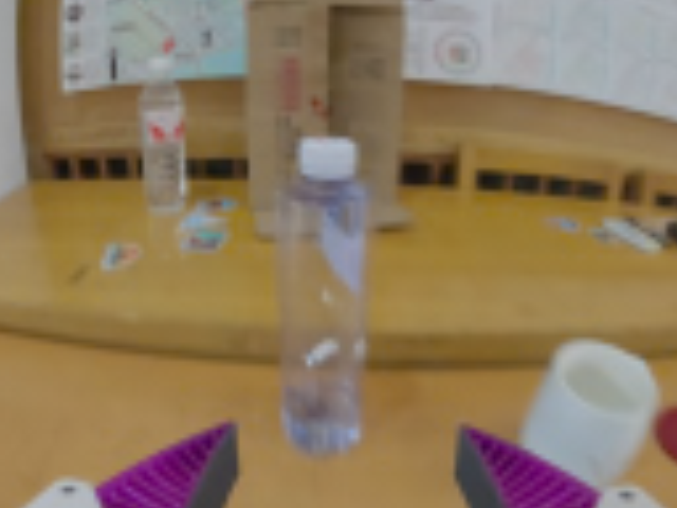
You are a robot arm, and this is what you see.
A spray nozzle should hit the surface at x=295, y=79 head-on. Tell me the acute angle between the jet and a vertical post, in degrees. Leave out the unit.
90
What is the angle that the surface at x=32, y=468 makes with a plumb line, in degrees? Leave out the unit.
90
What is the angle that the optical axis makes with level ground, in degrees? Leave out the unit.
26
